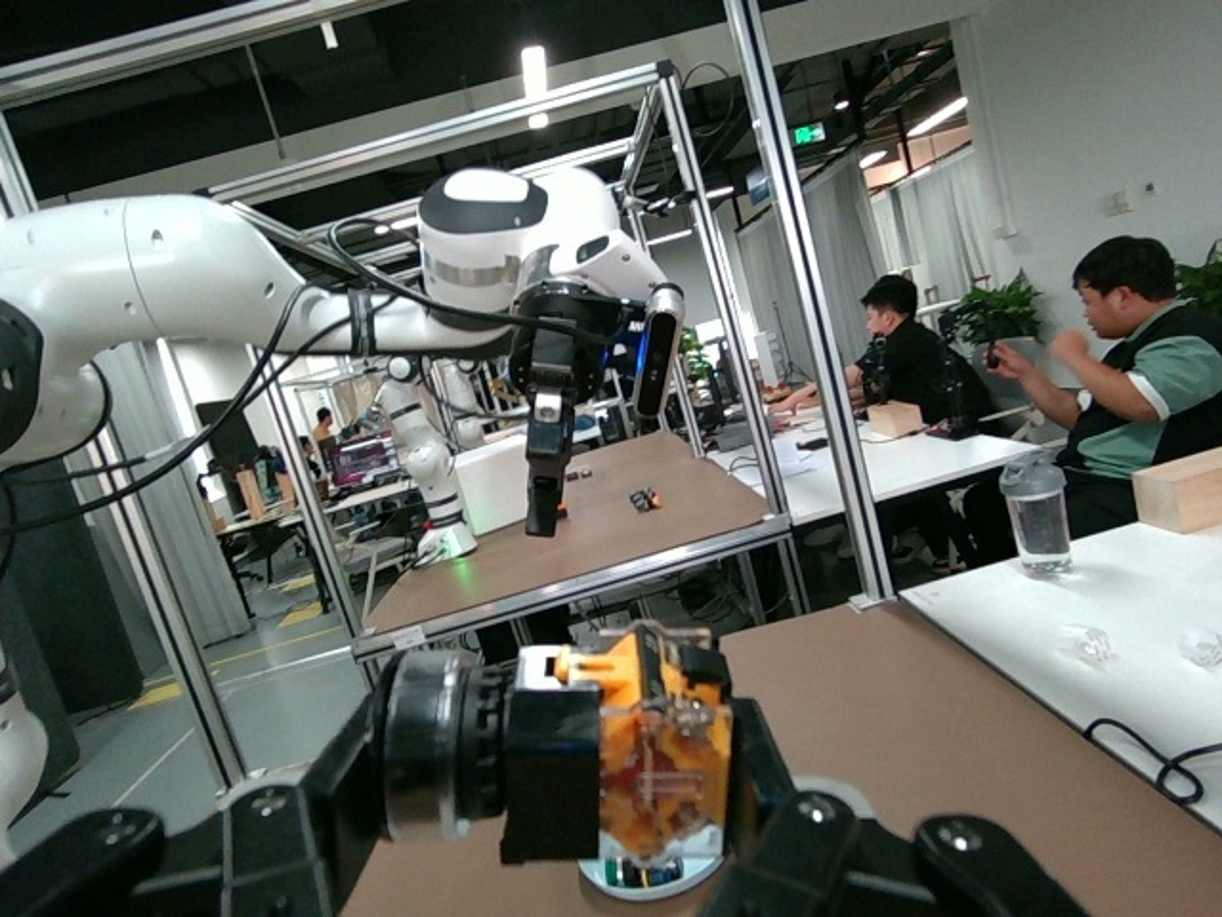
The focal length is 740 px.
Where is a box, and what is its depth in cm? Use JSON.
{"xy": [1177, 491], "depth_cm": 120.8}
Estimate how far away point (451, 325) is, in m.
0.61
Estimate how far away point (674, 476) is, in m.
2.93
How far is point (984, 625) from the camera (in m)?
1.10
